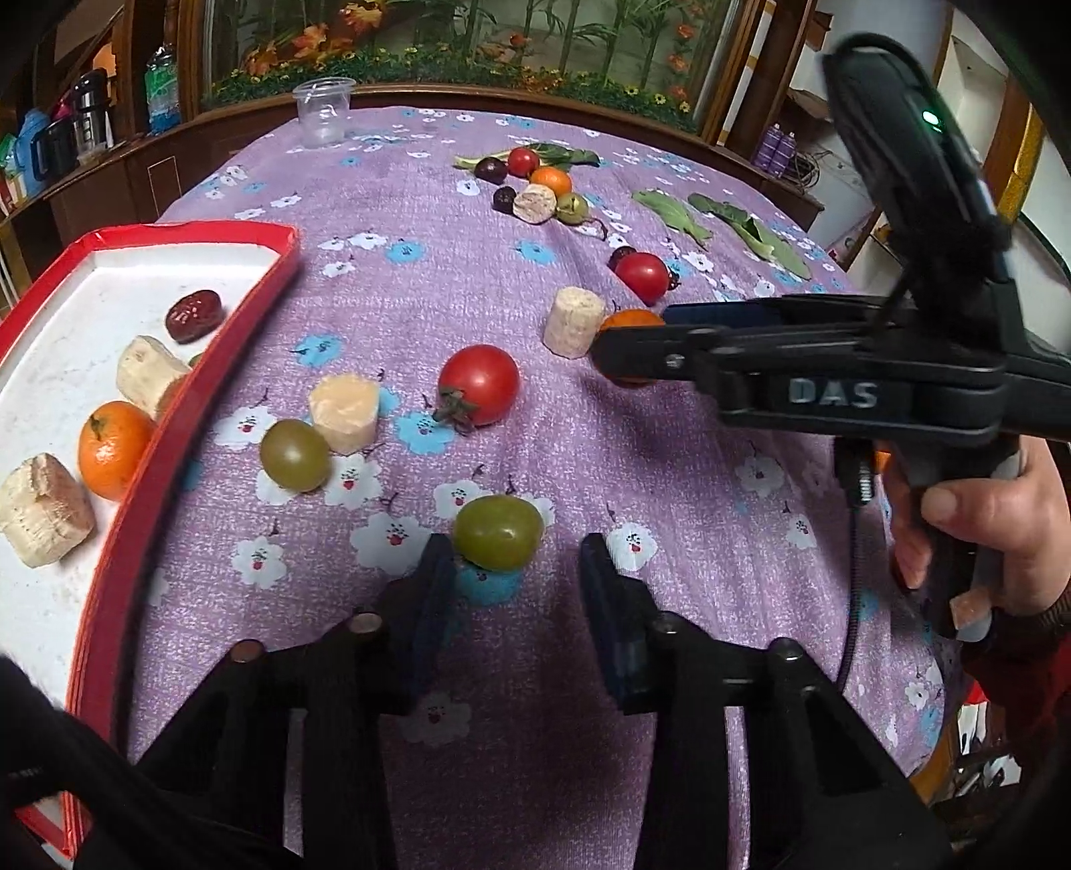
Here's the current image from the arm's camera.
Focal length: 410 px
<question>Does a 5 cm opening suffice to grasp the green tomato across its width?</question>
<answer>Yes</answer>
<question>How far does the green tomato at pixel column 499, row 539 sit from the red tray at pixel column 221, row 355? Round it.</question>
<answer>Roughly 13 cm</answer>
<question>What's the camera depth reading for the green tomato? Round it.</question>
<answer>Roughly 12 cm</answer>
